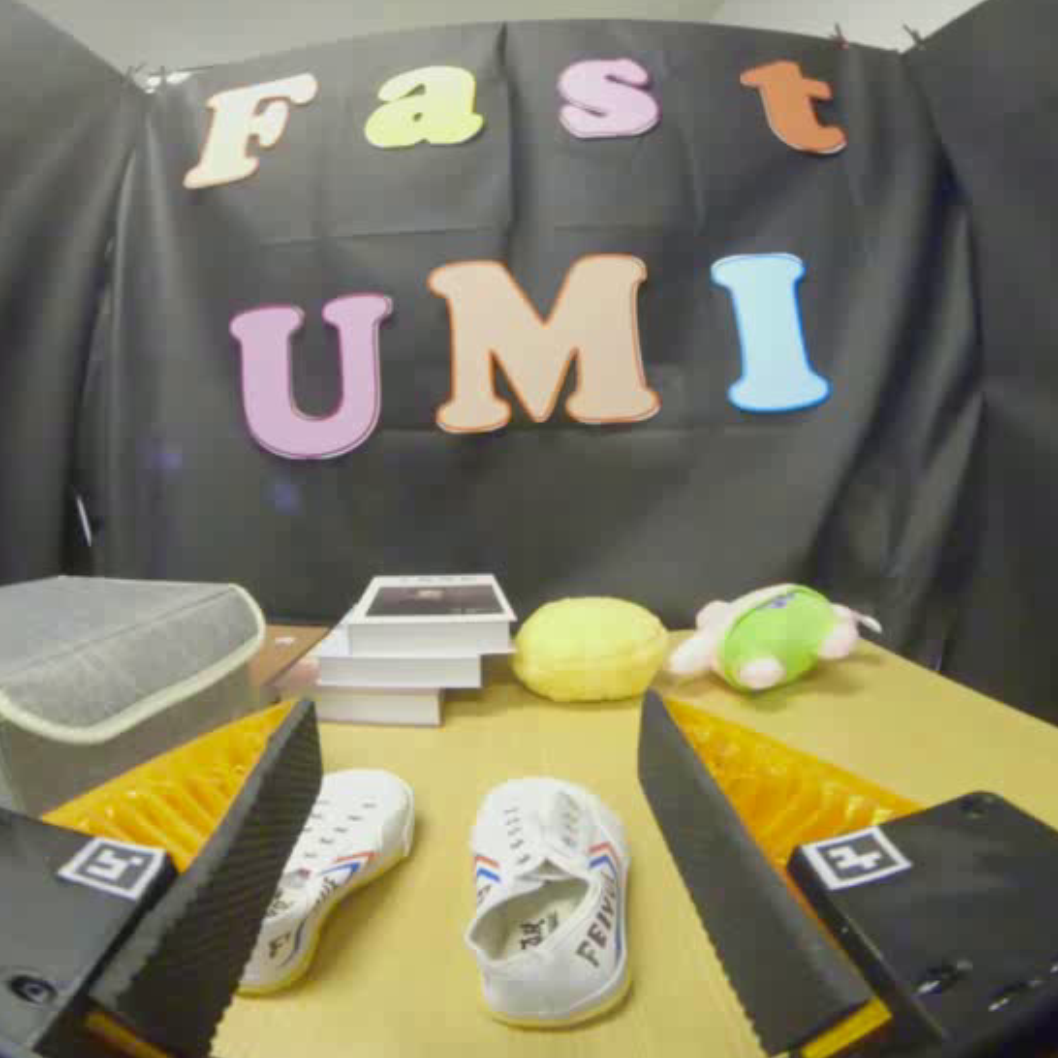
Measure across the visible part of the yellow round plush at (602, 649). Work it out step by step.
Physical span ≈ 16.6 cm
Edge pixels: (514, 649), (667, 649)
Span in pixels = 667 − 514 = 153 px
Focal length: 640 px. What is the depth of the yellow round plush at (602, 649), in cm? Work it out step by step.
Depth = focal length × physical span ÷ span in pixels = 640 × 16.6 ÷ 153 = 69.4 cm
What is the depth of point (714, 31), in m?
1.07
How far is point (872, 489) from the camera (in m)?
0.97
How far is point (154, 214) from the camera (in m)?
1.23
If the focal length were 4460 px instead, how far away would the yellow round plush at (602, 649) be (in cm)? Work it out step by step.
Depth = focal length × physical span ÷ span in pixels = 4460 × 16.6 ÷ 153 = 483.9 cm
